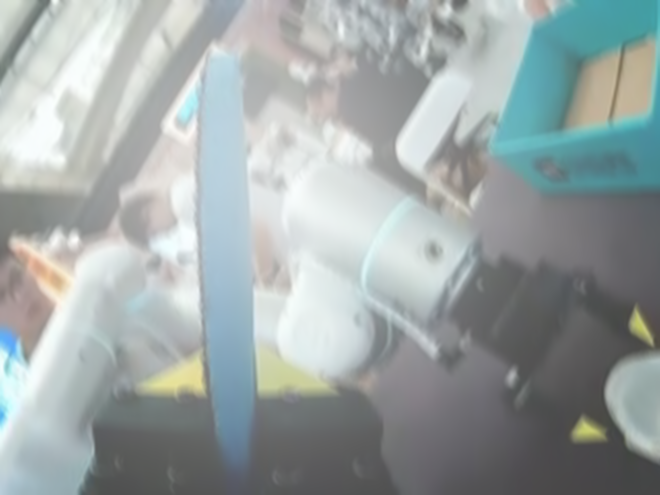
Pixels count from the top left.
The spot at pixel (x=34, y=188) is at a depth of 5.5 meters.
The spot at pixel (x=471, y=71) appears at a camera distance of 3.5 meters.
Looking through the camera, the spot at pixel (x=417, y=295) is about 0.4 meters away.
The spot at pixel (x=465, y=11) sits 4.0 meters from the camera.
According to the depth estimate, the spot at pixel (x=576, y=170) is 0.6 meters from the camera.
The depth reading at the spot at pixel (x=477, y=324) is 0.3 meters.
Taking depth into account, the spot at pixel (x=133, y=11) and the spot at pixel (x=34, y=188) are 3.2 meters apart.
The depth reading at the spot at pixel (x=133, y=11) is 5.3 meters.
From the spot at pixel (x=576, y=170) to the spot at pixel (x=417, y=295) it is 0.4 meters.
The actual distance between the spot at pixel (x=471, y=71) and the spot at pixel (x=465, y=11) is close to 1.0 meters.
